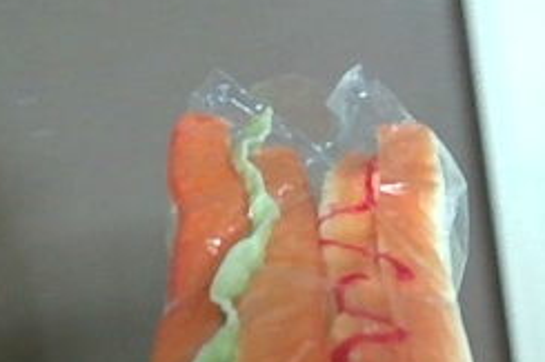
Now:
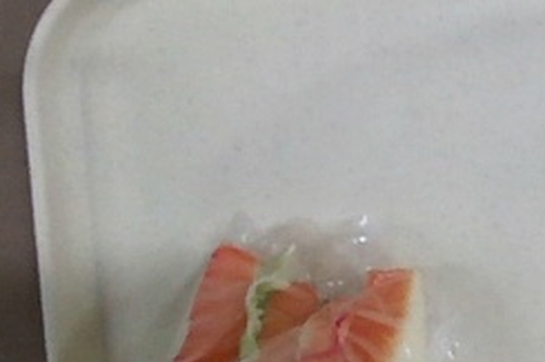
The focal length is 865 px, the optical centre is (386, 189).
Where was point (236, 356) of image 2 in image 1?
moved
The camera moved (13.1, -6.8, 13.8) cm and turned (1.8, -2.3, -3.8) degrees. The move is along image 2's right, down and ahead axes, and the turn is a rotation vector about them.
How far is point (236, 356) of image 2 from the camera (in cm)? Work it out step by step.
Match in image 1: it moved, so can't triangulate
Depth ≈ 18.4 cm
